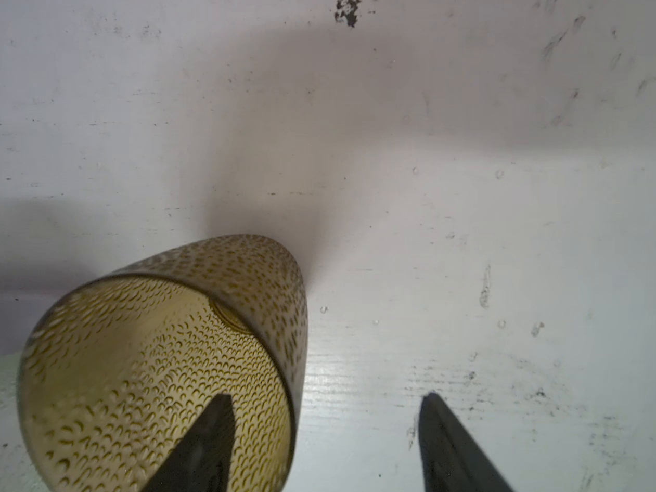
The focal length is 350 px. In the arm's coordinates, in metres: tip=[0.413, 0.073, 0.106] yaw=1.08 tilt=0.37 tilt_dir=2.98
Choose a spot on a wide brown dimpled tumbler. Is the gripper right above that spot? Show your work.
Wide brown dimpled tumbler: pixel (188, 327)
Spot straight below the gripper: (344, 291)
Error right in the picture ~ -0.070 m
Error up in the picture ~ -0.008 m
Picture right, in the arm's axes = (cos(yaw), sin(yaw)) = (cos(1.08), sin(1.08)) = (0.471, 0.882)
Picture up, in the arm's axes = (-sin(yaw), cos(yaw)) = (-0.882, 0.471)
Move = error right * picture right + error up * picture up = -0.070 * (0.471, 0.882) + (-0.008) * (-0.882, 0.471) = (-0.026, -0.066) m
Target = tip + move = (0.413, 0.073) + (-0.026, -0.066) = (0.387, 0.007) m
Distance to move = sqrt((-0.026)**2 + (-0.066)**2) = 0.071 m
Lined up (within 0.02 m)? 0.071 >= 0.02, so no
